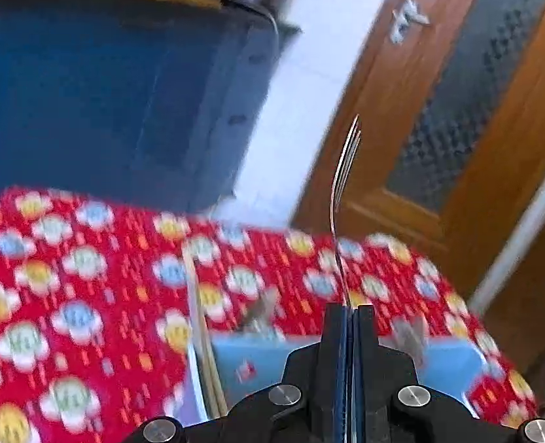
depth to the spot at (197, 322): 17.8 cm
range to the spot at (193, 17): 85.7 cm
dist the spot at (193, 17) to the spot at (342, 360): 94.0 cm
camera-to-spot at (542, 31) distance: 110.8 cm
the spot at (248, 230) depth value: 48.4 cm
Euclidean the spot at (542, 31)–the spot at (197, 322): 154.9 cm
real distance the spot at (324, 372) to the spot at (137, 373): 22.9 cm
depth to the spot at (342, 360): 9.4 cm
